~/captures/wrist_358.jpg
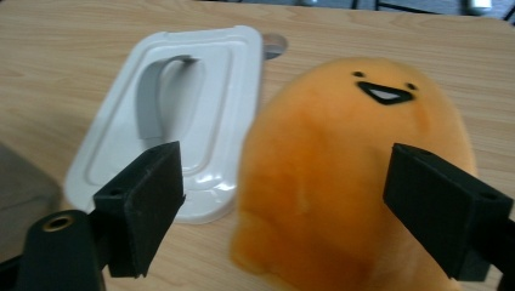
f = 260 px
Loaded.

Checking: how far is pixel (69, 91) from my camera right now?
That's 32.3 cm.
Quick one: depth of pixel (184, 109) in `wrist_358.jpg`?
About 26.5 cm from the camera.
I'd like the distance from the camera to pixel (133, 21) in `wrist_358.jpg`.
I'd say 39.0 cm.
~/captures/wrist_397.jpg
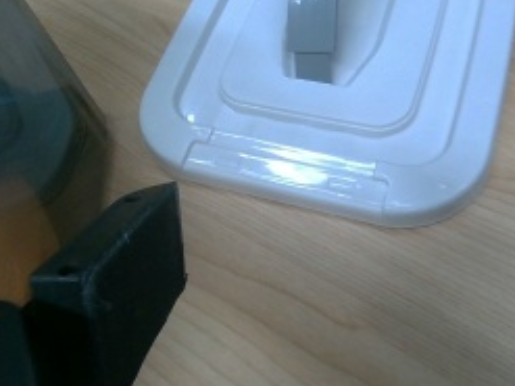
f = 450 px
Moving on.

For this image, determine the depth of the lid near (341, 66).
21.8 cm.
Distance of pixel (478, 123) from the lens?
That's 18.9 cm.
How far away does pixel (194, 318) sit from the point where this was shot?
I'd estimate 19.0 cm.
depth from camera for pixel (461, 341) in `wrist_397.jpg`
I'd estimate 16.2 cm.
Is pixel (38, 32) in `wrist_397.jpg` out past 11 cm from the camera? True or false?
true
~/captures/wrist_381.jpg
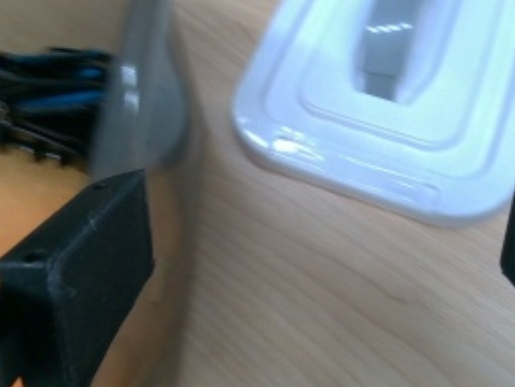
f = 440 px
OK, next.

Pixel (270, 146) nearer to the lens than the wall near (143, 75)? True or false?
false
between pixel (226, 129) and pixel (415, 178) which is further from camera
Pixel (226, 129) is deeper.
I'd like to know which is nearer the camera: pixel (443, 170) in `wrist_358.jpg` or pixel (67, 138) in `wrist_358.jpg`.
Pixel (443, 170) in `wrist_358.jpg`, it seems.
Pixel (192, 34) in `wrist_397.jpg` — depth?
24.9 cm, roughly.
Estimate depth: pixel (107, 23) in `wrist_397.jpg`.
About 28.2 cm.
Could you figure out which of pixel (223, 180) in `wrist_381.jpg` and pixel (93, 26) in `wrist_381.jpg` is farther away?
Pixel (93, 26) in `wrist_381.jpg` is deeper.
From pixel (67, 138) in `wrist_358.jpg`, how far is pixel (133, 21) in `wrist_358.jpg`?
21.0 cm or so.
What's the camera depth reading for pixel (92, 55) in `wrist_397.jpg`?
Roughly 27.2 cm.
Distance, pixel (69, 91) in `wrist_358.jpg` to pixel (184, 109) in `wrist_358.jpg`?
Roughly 17.1 cm in a straight line.
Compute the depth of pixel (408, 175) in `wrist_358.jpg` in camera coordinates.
The depth is 8.6 cm.
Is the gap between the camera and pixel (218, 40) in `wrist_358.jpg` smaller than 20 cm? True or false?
false
